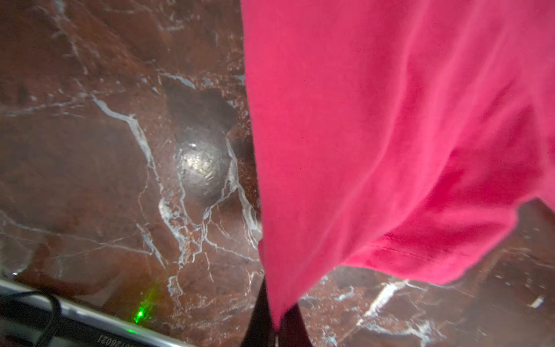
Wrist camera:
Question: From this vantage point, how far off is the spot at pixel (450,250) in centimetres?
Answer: The spot at pixel (450,250) sits about 12.8 cm away.

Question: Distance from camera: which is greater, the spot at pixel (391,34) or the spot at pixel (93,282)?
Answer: That's the spot at pixel (93,282).

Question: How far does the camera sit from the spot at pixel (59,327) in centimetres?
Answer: The camera is 12.8 cm from the spot at pixel (59,327).

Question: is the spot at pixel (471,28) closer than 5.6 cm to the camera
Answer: No.

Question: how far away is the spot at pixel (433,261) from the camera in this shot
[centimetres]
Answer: Approximately 12.9 cm.

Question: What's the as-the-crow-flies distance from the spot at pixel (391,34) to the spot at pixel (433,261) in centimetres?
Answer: approx 13.1 cm

